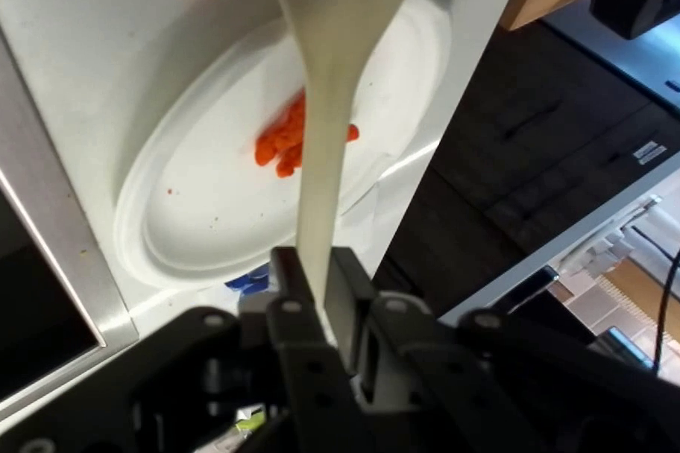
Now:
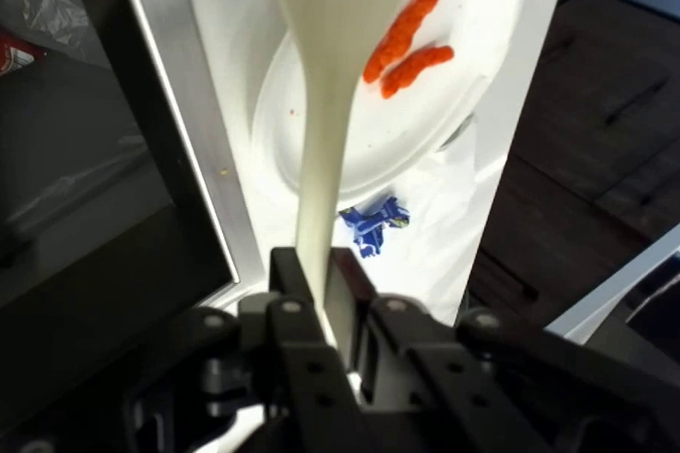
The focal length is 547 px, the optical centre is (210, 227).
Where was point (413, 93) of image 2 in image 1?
hidden
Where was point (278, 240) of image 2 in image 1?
[152, 305]
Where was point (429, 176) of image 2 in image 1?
hidden
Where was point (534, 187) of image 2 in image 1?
[434, 191]
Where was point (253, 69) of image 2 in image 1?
[119, 152]
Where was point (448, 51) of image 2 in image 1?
[353, 130]
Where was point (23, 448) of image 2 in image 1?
on the gripper
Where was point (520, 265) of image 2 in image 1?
[412, 266]
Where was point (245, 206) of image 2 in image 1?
[111, 280]
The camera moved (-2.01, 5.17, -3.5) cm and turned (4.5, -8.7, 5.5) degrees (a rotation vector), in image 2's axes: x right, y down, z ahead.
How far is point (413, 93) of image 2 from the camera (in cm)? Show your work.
Match in image 1: hidden, so can't triangulate
Depth by eye ≈ 27.0 cm
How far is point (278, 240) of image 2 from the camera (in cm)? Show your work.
Match in image 1: (152, 305)
Lens distortion: small
With the camera's turn undone = (152, 305) rotated by (-4.5, 8.7, -5.5) degrees = (245, 350)
Shift in y = 350 − 240 = 110 px
Pixels from centre = 350 − 227 = 123 px
Depth = (focal length × move down − pixels from centre × move ahead) ÷ shift = (547 × 5.17 − 123 × (-3.5)) ÷ 110 = (2827.99 − (-430.5)) ÷ 110 = 3258.49 ÷ 110 = 29.6 cm
